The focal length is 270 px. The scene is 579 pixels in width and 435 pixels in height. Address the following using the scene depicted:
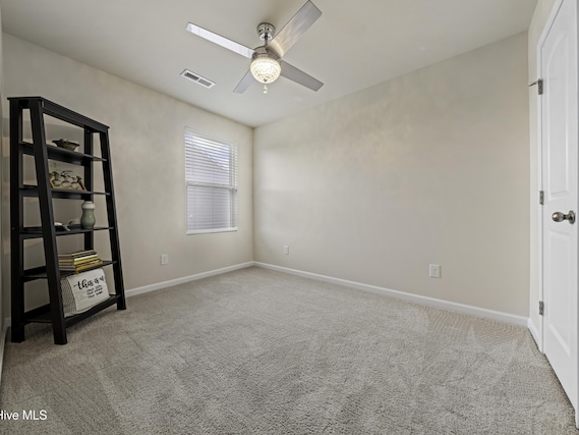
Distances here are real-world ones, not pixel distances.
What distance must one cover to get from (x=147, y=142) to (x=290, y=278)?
100 inches

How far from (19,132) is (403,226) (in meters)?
3.49

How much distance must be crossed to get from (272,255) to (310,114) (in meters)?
2.20

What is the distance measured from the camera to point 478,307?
2.54m

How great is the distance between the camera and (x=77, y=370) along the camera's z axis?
1605 mm

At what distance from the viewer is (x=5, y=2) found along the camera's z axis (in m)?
1.82

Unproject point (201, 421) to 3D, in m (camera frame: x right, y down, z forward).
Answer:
(-0.41, 0.96, 1.26)

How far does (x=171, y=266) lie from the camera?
342cm

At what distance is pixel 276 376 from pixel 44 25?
3.13 metres

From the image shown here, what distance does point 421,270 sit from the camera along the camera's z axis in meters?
2.87

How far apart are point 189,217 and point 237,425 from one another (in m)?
2.89

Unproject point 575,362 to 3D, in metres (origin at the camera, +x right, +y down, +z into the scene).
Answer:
(1.36, 0.69, 1.33)

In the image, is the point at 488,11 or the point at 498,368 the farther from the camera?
the point at 488,11

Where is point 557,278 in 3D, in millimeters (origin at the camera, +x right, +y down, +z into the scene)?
(1607, 368, 1685)

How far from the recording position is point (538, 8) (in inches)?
77.1

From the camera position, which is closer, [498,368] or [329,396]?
[329,396]

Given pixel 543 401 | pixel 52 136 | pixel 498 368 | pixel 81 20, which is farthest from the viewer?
pixel 52 136

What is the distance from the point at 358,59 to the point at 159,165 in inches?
99.5

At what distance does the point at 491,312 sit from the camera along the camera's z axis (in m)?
2.47

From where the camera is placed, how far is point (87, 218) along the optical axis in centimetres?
239

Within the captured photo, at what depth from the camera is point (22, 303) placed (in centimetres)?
191

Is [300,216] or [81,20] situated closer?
[81,20]

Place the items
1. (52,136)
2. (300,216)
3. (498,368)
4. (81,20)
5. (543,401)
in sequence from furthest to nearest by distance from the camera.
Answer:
(300,216)
(52,136)
(81,20)
(498,368)
(543,401)
